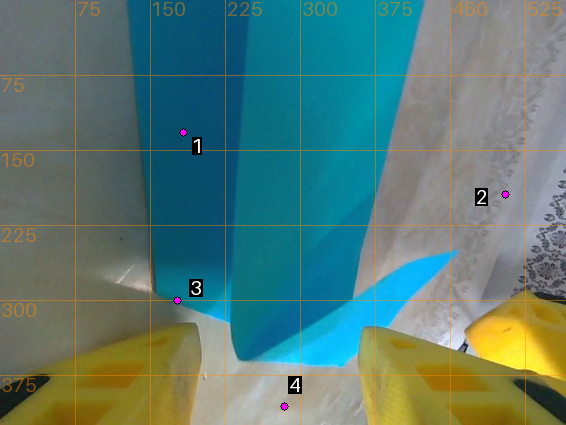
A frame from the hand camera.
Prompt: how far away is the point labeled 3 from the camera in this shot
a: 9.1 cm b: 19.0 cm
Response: a: 9.1 cm

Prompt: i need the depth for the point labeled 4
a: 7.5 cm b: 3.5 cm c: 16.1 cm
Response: c: 16.1 cm

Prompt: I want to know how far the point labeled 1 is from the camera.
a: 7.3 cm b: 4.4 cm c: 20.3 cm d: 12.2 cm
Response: a: 7.3 cm

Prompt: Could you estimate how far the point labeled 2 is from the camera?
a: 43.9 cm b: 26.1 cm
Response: a: 43.9 cm

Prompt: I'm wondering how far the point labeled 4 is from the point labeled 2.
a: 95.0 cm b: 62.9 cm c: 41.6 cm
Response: c: 41.6 cm

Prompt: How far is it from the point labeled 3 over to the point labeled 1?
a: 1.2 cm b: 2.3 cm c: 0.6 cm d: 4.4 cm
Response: d: 4.4 cm

